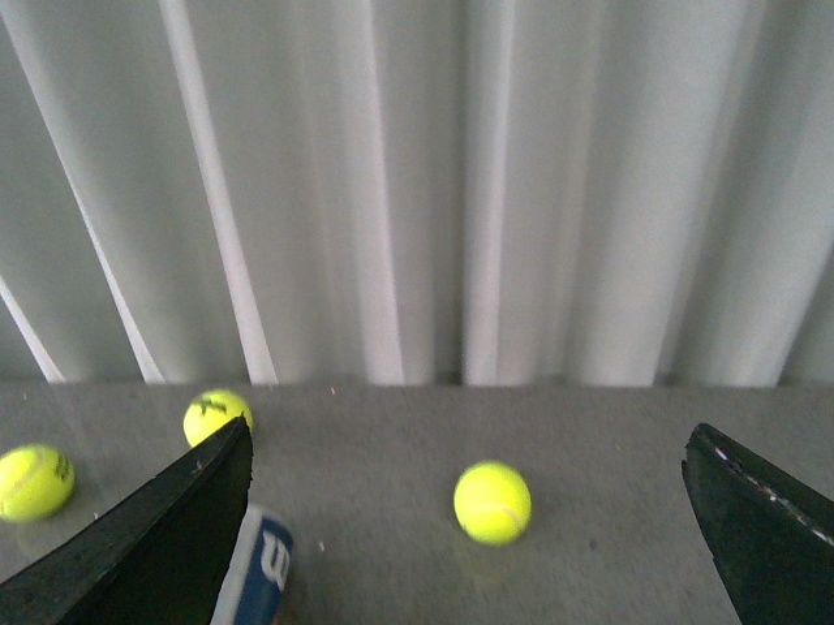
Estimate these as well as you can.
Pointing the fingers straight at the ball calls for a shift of 57 millimeters right and 285 millimeters down.
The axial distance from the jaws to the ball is 228 millimeters.
